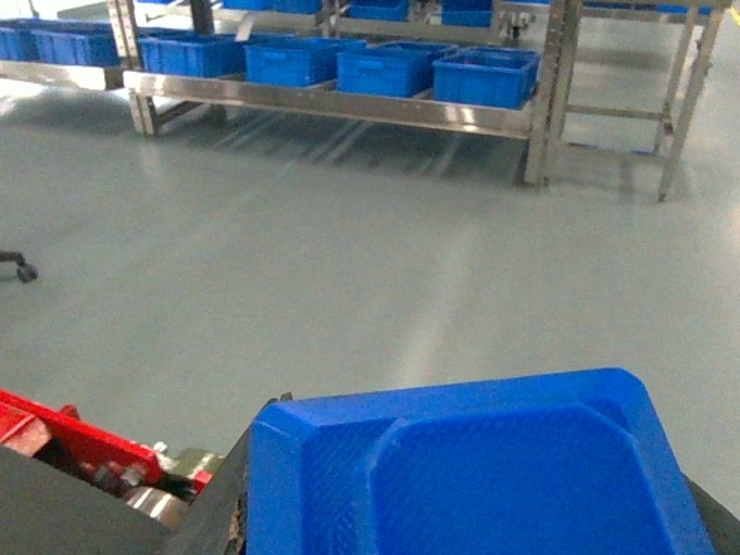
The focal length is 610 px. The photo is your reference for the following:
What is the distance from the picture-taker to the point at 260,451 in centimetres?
6.8

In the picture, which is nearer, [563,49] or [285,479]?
[285,479]

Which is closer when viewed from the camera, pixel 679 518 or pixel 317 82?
pixel 679 518

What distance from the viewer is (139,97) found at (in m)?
2.970

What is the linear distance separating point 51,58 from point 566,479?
3.477 meters

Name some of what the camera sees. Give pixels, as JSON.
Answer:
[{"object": "bottom shelf", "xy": [331, 103]}]

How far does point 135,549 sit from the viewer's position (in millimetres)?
348

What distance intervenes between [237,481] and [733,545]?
5.8cm

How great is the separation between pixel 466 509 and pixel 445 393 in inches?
0.53

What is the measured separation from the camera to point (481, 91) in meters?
2.360

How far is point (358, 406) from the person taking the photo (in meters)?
0.068

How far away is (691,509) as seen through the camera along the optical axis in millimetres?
63

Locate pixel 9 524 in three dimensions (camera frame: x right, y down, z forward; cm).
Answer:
(-21.7, 14.9, 35.9)

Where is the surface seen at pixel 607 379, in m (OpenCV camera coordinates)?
(0.028, 0.012, 0.071)

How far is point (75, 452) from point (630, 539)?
0.452 metres

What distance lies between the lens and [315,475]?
2.49 inches

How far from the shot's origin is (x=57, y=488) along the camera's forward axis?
0.379 metres
